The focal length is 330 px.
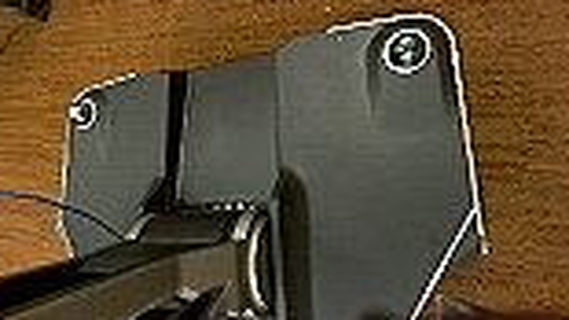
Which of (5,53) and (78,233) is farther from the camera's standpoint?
(5,53)

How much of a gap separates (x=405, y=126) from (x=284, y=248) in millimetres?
209

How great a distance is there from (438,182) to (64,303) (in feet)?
1.210

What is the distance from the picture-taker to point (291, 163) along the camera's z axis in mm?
440

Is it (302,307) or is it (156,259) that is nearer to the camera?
(156,259)

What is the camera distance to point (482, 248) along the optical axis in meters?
0.377

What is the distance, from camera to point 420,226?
0.386m

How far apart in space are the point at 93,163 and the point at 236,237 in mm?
360

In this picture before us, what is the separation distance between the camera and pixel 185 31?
0.672 m

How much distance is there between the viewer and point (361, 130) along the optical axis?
42.1cm

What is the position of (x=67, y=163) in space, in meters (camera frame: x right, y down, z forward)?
(-0.391, 0.007, 0.595)

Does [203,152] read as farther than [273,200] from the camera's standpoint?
Yes

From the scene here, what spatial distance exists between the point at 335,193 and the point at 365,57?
180 mm

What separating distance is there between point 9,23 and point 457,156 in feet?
4.050

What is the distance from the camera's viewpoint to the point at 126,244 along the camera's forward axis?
0.326 metres

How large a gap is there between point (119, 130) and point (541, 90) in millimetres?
627

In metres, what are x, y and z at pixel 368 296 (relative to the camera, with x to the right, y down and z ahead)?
(0.098, 0.157, 0.385)

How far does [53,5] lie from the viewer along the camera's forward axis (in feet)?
2.900

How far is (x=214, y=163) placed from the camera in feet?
1.703

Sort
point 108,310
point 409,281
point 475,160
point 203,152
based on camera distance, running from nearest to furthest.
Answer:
point 108,310
point 409,281
point 475,160
point 203,152

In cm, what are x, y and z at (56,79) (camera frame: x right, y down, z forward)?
(-59.6, -21.2, 86.1)

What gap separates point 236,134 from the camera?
52.0 cm

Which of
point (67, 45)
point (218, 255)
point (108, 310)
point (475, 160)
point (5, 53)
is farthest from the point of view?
point (5, 53)
